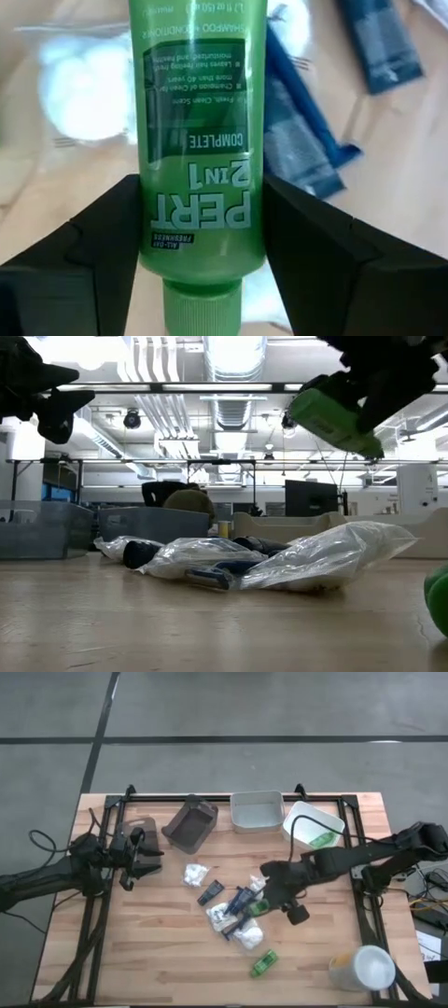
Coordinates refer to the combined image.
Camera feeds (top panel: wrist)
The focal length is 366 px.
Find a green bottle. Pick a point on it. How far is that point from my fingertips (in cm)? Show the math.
Where the fingertips would meet: at (206, 195), depth ≈ 10.9 cm
Green bottle: at (199, 124), depth ≈ 8.5 cm
Ahead = object depth - fingertip depth = 8.5 - 10.9 = -2.4 cm
Right of the fingertips ≈ -0.4 cm
Down from the fingertips ≈ -2.0 cm
Total distance = √(ahead² + right² + down²) = √((-2.4)² + (-0.4)² + (-2.0)²) = 3.1 cm
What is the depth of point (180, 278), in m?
0.089
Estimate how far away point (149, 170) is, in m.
0.090
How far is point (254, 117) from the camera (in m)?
0.088
